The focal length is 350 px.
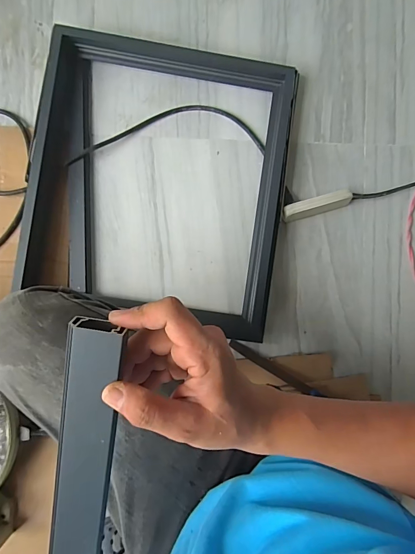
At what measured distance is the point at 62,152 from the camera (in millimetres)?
722

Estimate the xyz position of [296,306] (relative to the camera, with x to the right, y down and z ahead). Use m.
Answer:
(0.191, 0.063, 0.763)

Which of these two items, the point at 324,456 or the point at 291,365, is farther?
the point at 291,365

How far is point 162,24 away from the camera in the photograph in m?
0.768

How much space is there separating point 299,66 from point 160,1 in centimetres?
33.3

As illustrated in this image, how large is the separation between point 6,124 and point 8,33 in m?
0.195

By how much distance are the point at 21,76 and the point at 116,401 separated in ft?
2.626

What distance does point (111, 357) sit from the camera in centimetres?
23.0

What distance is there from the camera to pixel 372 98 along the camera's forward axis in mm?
787

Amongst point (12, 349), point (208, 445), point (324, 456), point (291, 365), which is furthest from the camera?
point (291, 365)

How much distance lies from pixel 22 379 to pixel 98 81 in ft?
2.179

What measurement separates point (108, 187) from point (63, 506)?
0.620 metres

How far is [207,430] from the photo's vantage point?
23.8 centimetres

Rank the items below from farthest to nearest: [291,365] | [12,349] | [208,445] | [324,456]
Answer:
[291,365], [12,349], [324,456], [208,445]

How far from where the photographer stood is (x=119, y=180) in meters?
0.753

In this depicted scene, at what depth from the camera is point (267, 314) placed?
75.4 centimetres

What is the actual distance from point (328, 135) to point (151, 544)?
0.791 m

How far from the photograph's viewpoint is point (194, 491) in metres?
0.373

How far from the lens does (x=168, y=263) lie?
0.756 metres

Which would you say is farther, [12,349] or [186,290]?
[186,290]

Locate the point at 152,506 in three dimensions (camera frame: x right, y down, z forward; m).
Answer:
(-0.057, 0.237, 0.367)

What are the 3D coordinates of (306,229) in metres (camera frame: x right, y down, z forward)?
(0.216, -0.102, 0.770)
